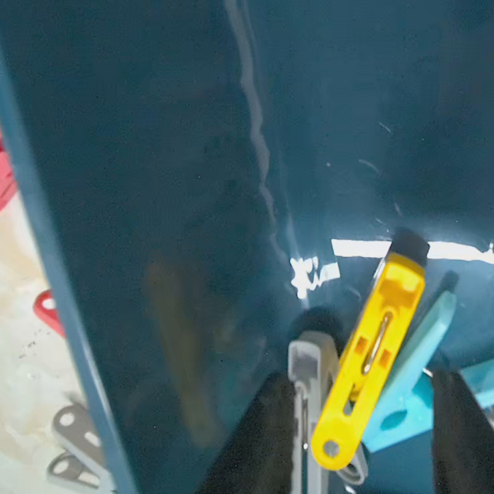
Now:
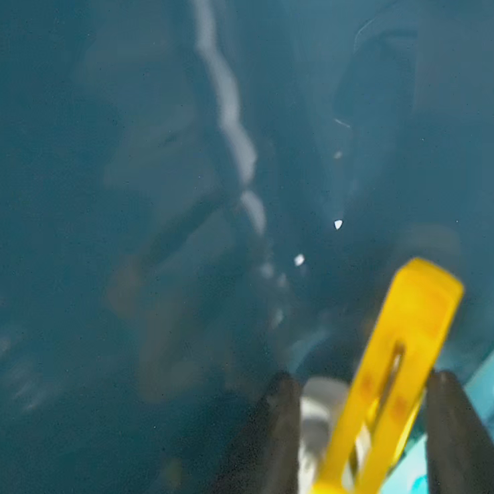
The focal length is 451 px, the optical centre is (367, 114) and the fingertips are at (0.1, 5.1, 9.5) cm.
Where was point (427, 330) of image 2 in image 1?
[406, 303]
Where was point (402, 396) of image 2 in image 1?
[387, 350]
